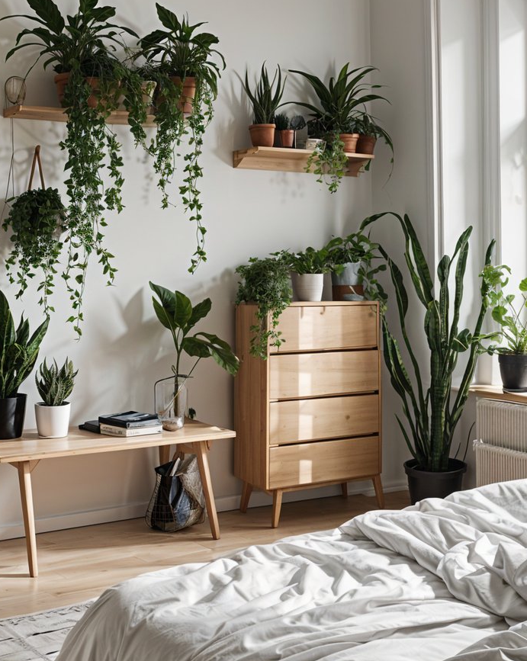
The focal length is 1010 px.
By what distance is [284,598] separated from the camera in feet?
7.33

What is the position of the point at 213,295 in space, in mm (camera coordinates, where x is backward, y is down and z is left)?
(-4814, -168, 239)

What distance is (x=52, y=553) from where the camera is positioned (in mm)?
4151

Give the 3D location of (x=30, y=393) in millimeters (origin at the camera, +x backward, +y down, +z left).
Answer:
(-4393, 267, 1005)

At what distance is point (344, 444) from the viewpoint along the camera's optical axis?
4796mm

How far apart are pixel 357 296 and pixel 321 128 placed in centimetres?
84

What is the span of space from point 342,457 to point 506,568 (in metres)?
2.63

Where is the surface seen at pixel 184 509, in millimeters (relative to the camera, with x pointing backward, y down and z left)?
(-4467, 779, 345)

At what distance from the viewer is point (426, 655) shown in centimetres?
190

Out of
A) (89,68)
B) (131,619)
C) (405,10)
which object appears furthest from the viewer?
(405,10)

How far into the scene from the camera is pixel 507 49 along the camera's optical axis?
15.8 feet

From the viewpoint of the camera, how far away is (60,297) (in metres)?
4.44

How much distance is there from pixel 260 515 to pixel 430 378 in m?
1.03

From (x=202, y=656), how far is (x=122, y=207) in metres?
2.64

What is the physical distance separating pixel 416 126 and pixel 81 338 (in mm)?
1937

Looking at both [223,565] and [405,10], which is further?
[405,10]

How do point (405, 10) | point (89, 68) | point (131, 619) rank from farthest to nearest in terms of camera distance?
1. point (405, 10)
2. point (89, 68)
3. point (131, 619)

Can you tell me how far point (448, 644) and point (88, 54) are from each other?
3.04 metres

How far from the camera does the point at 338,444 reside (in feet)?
15.7

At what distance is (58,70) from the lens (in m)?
4.22

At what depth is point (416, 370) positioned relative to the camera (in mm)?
4847

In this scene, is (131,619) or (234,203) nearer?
(131,619)
